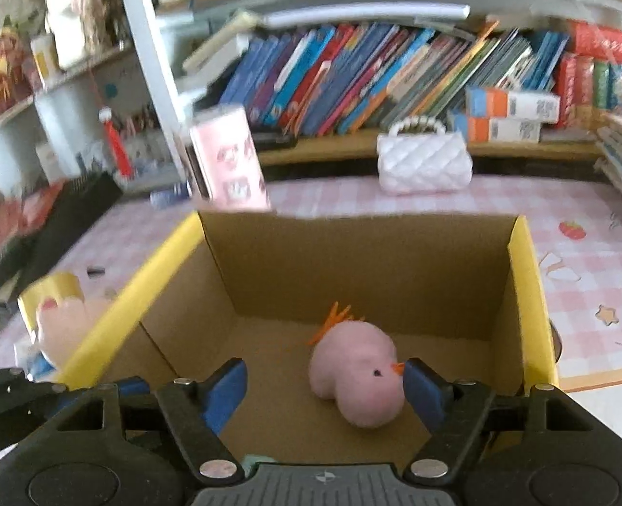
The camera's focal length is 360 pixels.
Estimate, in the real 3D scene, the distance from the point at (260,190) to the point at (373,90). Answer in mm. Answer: Roughly 281mm in a straight line.
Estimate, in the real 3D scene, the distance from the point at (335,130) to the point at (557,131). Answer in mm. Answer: Roughly 379mm in a straight line.
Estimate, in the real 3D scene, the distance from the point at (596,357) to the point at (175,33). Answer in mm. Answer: Roughly 746mm in a straight line.
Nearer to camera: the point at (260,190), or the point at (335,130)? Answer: That's the point at (260,190).
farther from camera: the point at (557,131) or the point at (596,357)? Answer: The point at (557,131).
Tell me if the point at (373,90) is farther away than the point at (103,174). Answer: no
